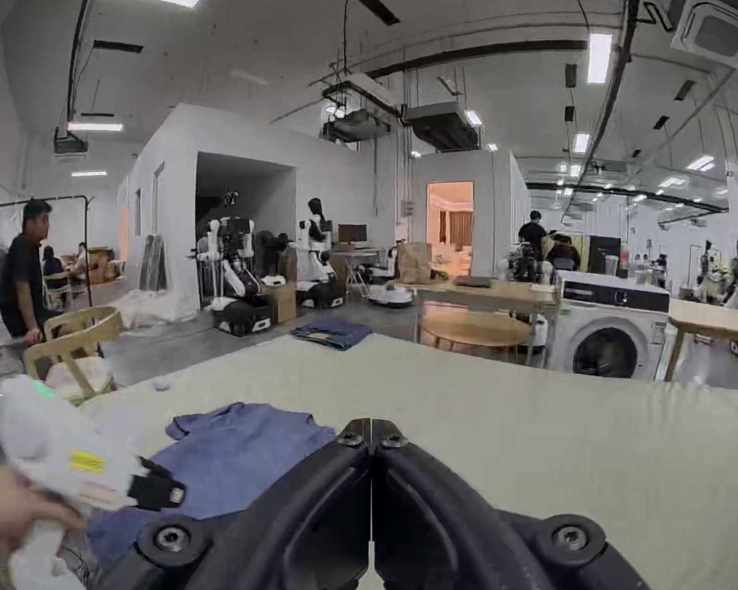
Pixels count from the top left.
The surface at (326, 146) is at a depth of 5.3 m.
Ranking the surface at (154, 205) and the surface at (441, 369) by depth, the farther comes out as the surface at (154, 205).
In camera coordinates, the surface at (321, 64) has a depth of 5.0 m.
